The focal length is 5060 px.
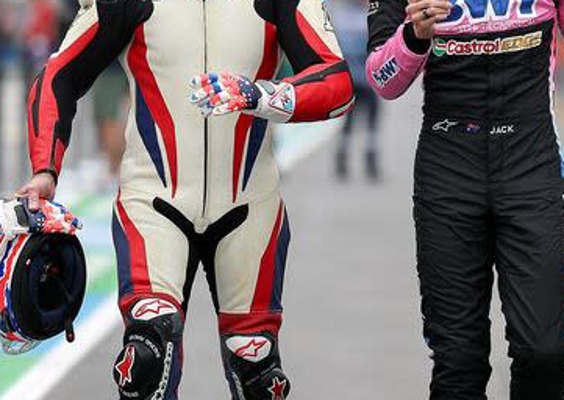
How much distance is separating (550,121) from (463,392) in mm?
724

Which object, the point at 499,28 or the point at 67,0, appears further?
the point at 67,0

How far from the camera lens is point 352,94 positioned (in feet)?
42.3

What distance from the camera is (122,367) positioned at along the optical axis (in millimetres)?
12580

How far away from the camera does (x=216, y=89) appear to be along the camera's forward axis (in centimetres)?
1201

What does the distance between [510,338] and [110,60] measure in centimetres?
127

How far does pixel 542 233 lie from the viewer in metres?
12.6

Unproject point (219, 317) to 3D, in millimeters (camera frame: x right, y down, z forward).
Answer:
(-162, 306, 13154)

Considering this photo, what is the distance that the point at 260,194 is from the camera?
12940mm

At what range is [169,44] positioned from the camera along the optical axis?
12746 mm

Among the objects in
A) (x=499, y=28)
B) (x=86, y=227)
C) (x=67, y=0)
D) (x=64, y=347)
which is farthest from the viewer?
(x=67, y=0)

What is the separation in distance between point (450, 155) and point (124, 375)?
994 millimetres

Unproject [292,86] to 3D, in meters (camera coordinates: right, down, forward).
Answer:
(0.03, -0.28, 12.41)

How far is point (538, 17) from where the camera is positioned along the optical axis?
498 inches

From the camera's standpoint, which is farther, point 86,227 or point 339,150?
point 339,150

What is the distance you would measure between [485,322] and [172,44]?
106 centimetres

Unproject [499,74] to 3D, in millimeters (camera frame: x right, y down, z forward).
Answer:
(540, -313, 12570)

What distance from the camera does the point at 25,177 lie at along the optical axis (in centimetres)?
4016

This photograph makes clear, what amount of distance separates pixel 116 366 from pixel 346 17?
31590 millimetres

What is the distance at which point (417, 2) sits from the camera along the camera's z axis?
12120 mm

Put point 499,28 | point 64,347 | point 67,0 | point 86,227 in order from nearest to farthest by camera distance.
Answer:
point 499,28
point 64,347
point 86,227
point 67,0

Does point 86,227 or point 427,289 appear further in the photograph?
point 86,227

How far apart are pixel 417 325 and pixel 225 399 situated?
508cm
